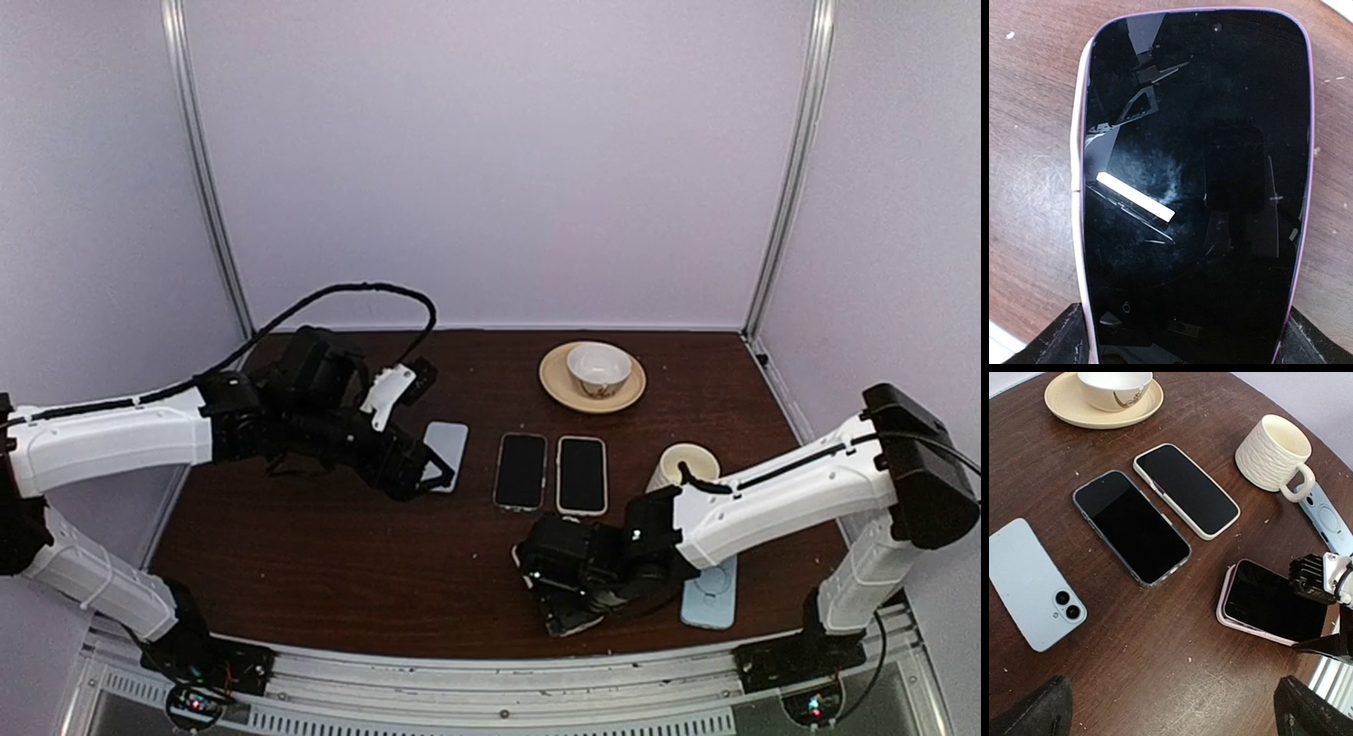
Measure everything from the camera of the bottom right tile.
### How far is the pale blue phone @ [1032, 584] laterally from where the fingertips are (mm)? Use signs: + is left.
148

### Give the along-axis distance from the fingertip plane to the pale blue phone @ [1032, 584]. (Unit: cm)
14.4

